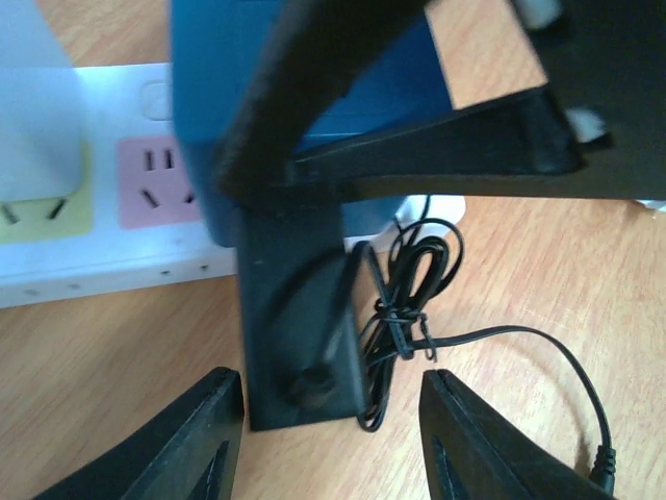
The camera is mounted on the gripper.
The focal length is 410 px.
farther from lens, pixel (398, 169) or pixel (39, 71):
pixel (39, 71)
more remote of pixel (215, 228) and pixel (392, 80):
pixel (215, 228)
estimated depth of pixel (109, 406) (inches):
5.5
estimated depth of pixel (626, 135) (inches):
2.0
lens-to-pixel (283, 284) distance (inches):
3.5
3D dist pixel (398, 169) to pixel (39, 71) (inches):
4.0
